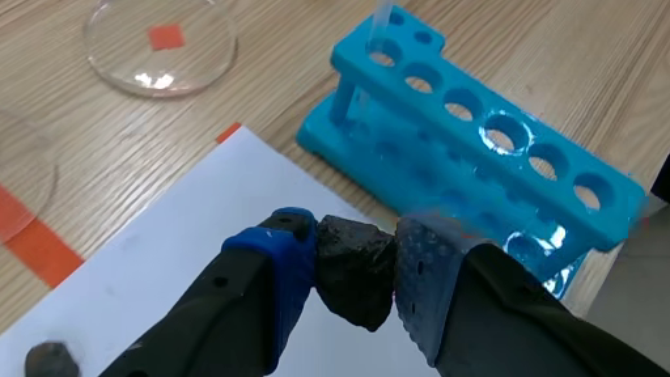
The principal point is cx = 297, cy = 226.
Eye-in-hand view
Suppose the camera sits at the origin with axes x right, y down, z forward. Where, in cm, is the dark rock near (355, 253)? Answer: (1.6, 0.7, 14.1)
